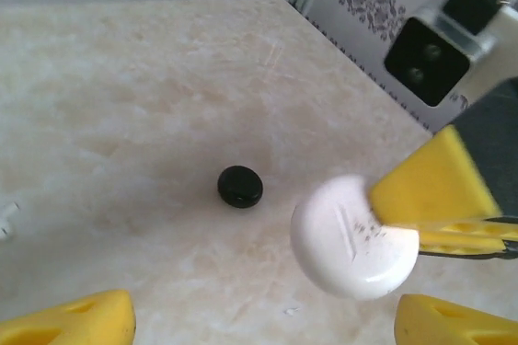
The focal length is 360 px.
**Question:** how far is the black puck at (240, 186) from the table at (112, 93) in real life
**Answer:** 188 mm

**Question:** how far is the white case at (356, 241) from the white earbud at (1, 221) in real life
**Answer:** 287 mm

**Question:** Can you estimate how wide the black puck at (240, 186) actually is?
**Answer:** 48 mm

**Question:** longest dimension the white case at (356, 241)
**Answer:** 47 mm

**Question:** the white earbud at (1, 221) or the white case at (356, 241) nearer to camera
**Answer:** the white case

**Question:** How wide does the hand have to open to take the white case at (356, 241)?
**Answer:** 33 mm

